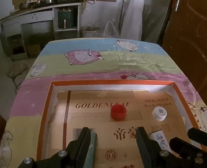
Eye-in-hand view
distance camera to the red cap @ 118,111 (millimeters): 219
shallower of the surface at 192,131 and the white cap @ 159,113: surface at 192,131
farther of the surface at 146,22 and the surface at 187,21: surface at 146,22
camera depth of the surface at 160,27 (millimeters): 1102
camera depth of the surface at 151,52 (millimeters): 462
